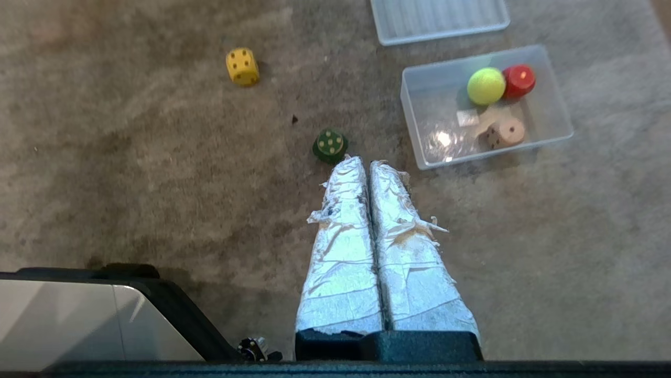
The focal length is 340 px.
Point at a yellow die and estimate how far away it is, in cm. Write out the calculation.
Location: (241, 63)
Opposite edges: (228, 72), (256, 62)
Apparent span = √((256 - 228)² + (72 - 62)²) = 30 px
Real span ≈ 5.3 cm
Depth = focal length · real span / apparent span = 340 · 5.3 / 30 = 60.1 cm
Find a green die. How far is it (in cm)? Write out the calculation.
Location: (329, 147)
Opposite edges: (316, 139), (344, 153)
Apparent span = √((344 - 316)² + (153 - 139)²) = 31 px
Real span ≈ 5.5 cm
Depth = focal length · real span / apparent span = 340 · 5.5 / 31 = 60.3 cm
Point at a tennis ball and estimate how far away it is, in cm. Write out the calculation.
Location: (485, 88)
Opposite edges: (480, 69), (492, 103)
Apparent span = √((492 - 480)² + (103 - 69)²) = 36 px
Real span ≈ 6.4 cm
Depth = focal length · real span / apparent span = 340 · 6.4 / 36 = 60.4 cm
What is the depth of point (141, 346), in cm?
35.6
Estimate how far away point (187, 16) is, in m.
0.691
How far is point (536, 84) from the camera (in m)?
0.633
